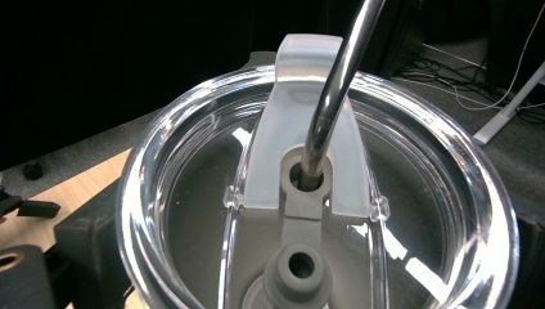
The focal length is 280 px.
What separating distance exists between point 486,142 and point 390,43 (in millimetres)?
719

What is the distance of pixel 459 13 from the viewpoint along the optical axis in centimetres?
172.2

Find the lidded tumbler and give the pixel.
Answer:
(318, 193)

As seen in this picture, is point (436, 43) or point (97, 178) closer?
point (97, 178)

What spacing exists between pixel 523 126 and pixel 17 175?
2.522m

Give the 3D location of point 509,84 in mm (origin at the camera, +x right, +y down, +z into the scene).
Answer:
(1391, -409, 1623)

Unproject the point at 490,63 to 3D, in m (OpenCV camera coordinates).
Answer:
(1.313, -0.543, 1.666)

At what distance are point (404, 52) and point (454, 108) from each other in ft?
1.461

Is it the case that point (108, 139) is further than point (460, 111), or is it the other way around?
point (460, 111)

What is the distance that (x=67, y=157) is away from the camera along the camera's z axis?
1.225 m

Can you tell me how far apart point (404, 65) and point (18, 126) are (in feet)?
6.614

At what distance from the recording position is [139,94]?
1261 mm

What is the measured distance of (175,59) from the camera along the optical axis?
1.291 m

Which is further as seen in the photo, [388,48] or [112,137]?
[388,48]

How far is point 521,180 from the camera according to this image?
129.8 centimetres

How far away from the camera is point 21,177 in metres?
1.143

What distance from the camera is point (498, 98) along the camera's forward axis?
1.665 metres

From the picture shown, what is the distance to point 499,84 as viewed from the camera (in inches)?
65.42
